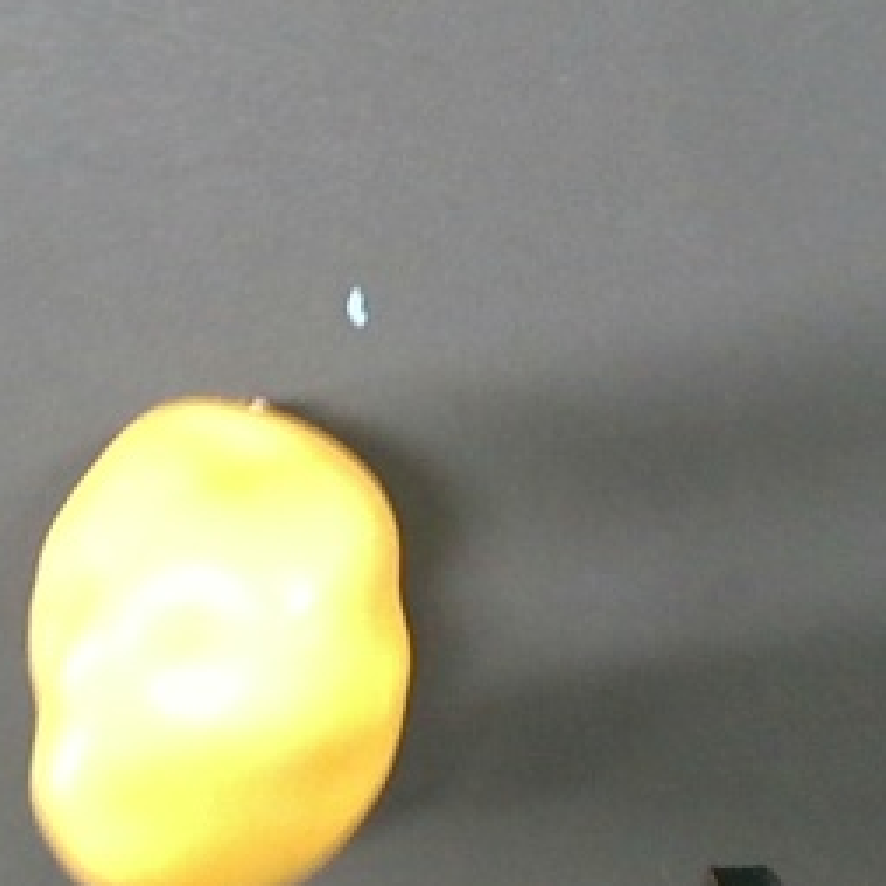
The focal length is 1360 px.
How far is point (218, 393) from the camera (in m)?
0.273
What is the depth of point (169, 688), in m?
0.232
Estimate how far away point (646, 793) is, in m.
0.285
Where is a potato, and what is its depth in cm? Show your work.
Location: (218, 656)
Edges: (29, 660), (411, 660)
Apparent size = 411 − 29 = 382 px
Physical size ≈ 6.9 cm
Depth = focal length × physical size / apparent size = 1360 × 6.9 / 382 = 24.6 cm
